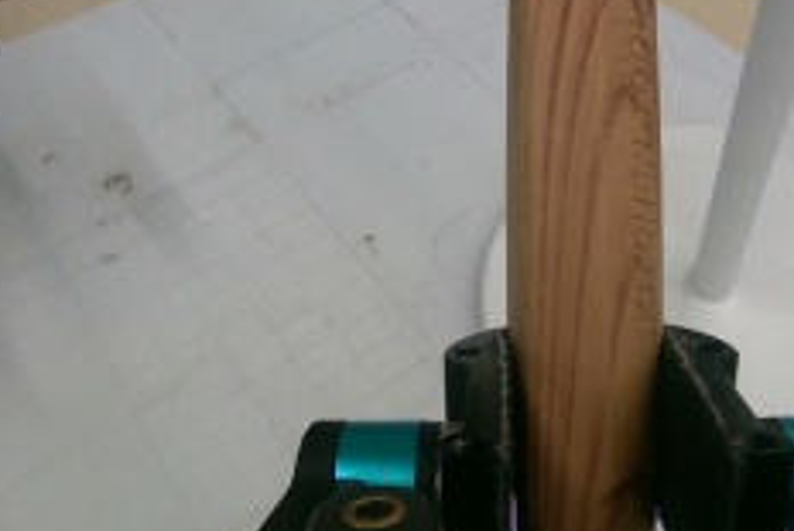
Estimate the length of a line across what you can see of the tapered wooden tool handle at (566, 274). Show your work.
Real size ≈ 2.0 cm
Opposite edges: (508, 274), (658, 274)
Apparent size = 658 - 508 = 150 px
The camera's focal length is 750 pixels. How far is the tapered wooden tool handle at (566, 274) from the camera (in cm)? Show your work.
Distance = focal length · real size / apparent size = 750 · 2.0 / 150 = 10.0 cm
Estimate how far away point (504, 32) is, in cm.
45.8
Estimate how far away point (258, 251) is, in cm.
37.6
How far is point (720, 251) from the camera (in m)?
0.306
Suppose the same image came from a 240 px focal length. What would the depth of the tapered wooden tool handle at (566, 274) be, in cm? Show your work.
Distance = focal length · real size / apparent size = 240 · 2.0 / 150 = 3.2 cm
